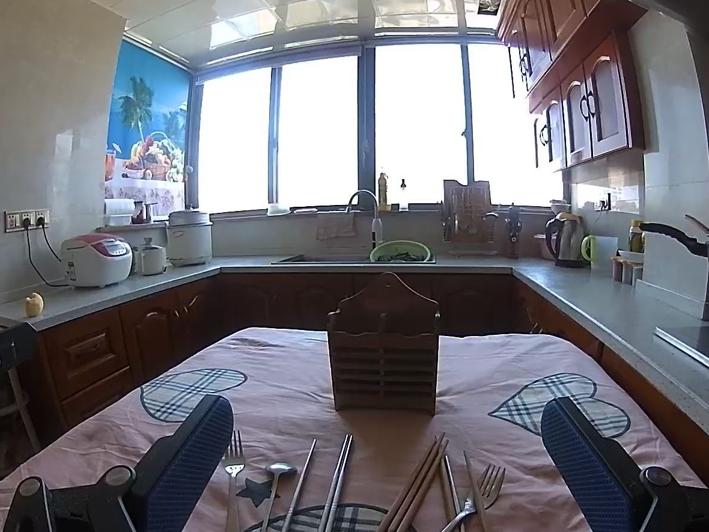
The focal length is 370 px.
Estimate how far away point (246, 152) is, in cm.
236.4
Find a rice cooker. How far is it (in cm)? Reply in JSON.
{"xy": [95, 259], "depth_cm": 110.5}
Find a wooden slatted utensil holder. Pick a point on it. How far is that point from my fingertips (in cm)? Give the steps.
Where the fingertips would meet: at (387, 391), depth ≈ 12.9 cm
Wooden slatted utensil holder: at (385, 358), depth ≈ 47.3 cm
Forward = object depth - fingertip depth = 47.3 - 12.9 = 34.4 cm
Right of the fingertips ≈ 0.1 cm
Down from the fingertips ≈ 5.2 cm
Straight-line distance = sqrt(forward^2 + right^2 + down^2) = sqrt(34.4^2 + 0.1^2 + 5.2^2) = 34.8 cm
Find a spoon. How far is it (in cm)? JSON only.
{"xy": [268, 521], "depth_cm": 27.2}
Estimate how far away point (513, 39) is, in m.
1.708
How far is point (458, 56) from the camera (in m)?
2.063
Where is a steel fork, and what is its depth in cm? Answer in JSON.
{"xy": [234, 490], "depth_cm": 30.9}
